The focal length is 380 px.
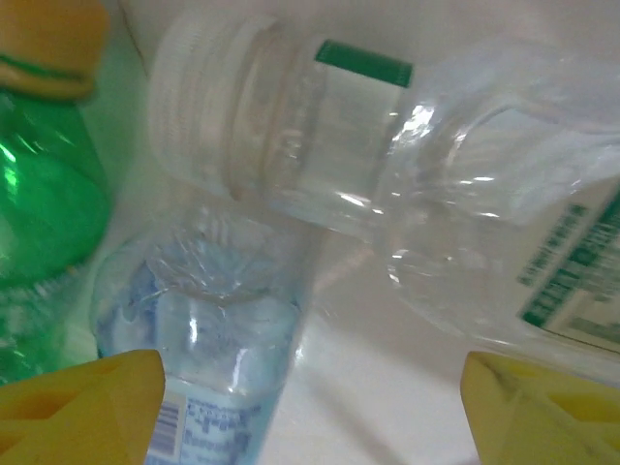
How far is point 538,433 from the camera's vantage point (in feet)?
0.21

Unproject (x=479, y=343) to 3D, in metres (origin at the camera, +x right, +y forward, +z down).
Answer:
(0.064, 0.141, 0.041)

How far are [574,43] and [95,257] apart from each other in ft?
0.56

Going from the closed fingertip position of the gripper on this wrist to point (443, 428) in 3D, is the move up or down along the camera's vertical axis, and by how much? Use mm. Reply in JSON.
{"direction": "down", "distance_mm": 53}

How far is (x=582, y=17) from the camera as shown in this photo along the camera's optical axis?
9.0 centimetres

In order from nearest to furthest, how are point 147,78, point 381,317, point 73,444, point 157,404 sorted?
point 73,444, point 157,404, point 147,78, point 381,317

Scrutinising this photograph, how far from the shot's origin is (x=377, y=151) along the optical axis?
0.332 ft

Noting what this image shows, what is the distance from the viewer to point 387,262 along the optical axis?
13.0 cm

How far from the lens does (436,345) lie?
0.14 meters

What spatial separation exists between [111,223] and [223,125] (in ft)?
0.22

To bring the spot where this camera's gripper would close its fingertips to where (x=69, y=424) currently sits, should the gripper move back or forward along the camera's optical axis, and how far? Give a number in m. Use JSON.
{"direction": "back", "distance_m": 0.033}

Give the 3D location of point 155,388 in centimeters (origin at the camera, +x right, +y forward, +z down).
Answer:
(-3.7, 9.1, 3.8)

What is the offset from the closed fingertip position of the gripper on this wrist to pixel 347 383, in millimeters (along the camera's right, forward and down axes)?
(15, 69, 31)

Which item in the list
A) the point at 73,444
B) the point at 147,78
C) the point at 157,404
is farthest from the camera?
the point at 147,78

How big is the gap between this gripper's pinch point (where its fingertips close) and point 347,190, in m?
0.05

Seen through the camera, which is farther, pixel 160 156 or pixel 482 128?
pixel 160 156

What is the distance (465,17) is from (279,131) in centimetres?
5.5

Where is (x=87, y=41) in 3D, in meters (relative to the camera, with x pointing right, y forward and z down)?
(-0.063, 0.108, -0.055)

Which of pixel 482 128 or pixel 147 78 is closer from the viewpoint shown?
pixel 482 128

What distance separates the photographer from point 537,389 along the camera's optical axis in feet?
0.23

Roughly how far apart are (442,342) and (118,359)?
0.366 ft

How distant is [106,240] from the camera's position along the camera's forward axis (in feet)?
0.49

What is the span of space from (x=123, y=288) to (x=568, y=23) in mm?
132

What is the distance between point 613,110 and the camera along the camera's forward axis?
0.317ft

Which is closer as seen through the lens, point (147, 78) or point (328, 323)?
point (147, 78)

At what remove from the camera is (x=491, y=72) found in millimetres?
96

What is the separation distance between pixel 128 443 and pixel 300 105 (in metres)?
0.09
